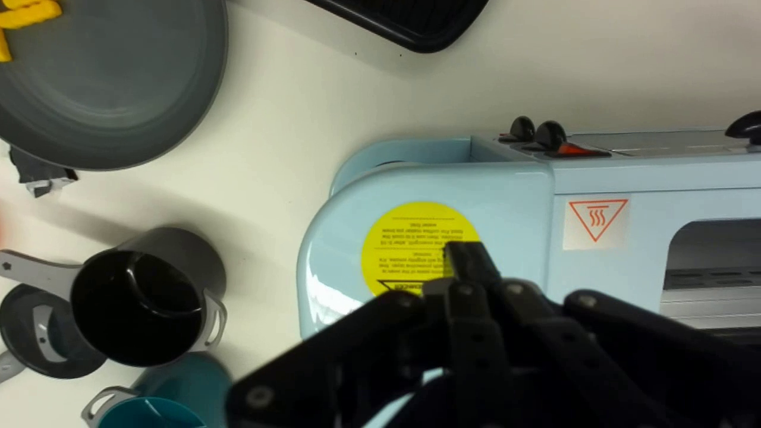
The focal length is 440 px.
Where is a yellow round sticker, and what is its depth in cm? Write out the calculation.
Pixel: (411, 233)
Opposite edges: (366, 283), (455, 210)
Apparent span = √((455 - 366)² + (283 - 210)²) = 115 px
Physical span ≈ 6.2 cm
Depth = focal length × physical span / apparent span = 440 × 6.2 / 115 = 23.7 cm
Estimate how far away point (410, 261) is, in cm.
23.4
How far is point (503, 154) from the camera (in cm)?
28.9
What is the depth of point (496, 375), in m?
0.085
